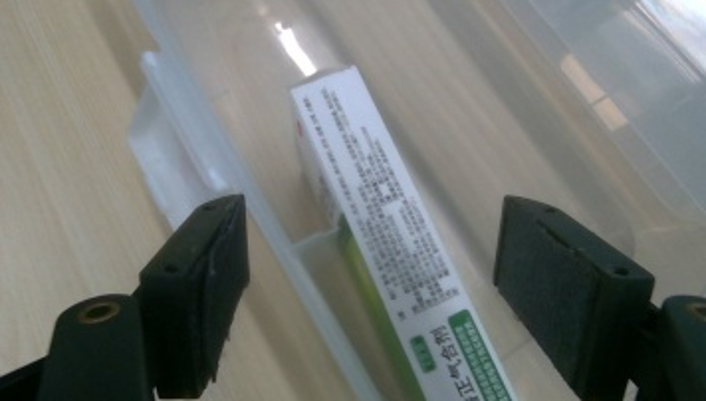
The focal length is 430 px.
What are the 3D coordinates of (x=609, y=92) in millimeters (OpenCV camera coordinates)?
(163, -69, 280)

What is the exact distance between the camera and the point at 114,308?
0.064 m

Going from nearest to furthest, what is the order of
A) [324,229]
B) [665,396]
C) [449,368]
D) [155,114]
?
[665,396]
[449,368]
[155,114]
[324,229]

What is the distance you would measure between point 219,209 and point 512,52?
9.91 inches

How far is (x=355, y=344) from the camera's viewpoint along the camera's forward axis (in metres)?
0.230

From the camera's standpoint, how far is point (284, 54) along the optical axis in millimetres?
270

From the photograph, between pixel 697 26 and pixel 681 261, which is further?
pixel 697 26

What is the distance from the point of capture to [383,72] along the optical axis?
272 millimetres

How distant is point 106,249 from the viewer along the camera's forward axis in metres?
0.232

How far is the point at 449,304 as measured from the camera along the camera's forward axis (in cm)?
14.1

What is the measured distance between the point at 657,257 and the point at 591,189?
0.052 m

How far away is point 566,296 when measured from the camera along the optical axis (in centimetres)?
8.0

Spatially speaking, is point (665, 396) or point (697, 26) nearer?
point (665, 396)

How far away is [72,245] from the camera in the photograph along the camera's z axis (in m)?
0.231

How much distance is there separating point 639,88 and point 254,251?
262mm

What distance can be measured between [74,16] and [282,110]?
5.92 inches

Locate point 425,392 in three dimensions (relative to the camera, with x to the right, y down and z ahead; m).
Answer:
(0.022, 0.059, 0.134)
